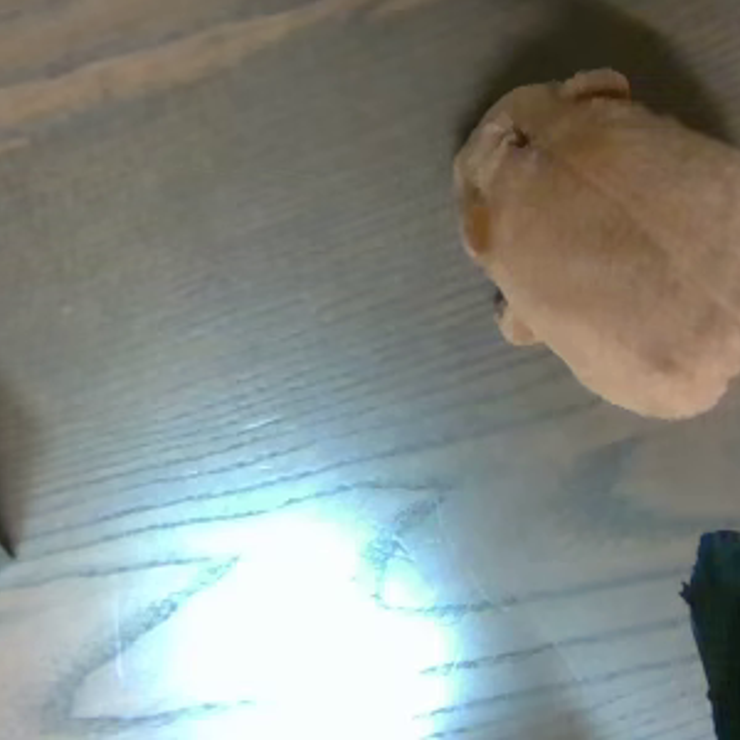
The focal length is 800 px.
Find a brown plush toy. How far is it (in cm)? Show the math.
Position in the image: (630, 233)
Edge pixels: (550, 347), (687, 129)
Apparent size = sqrt((687 - 550)^2 + (347 - 129)^2) = 257 px
Real size ≈ 7.5 cm
Depth = focal length * real size / apparent size = 800 * 7.5 / 257 = 23.3 cm
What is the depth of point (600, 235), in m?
0.223
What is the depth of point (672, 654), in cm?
31.1
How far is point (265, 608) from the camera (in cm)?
32.2
